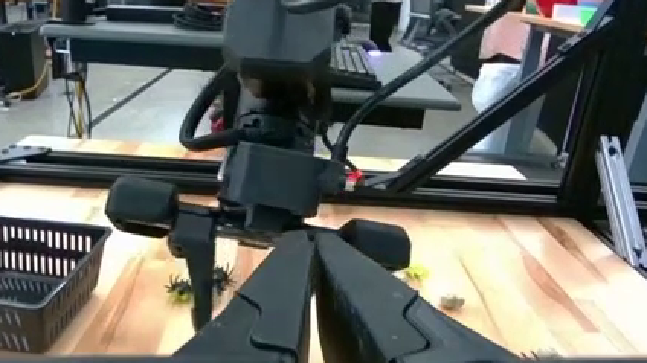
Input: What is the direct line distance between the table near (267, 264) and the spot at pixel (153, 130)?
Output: 326.5cm
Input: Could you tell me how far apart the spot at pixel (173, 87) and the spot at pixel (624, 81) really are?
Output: 397.2cm
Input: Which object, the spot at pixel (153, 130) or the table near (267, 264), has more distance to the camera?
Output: the spot at pixel (153, 130)
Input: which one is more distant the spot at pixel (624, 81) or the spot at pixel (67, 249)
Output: the spot at pixel (624, 81)
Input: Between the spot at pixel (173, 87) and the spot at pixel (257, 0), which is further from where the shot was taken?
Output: the spot at pixel (173, 87)
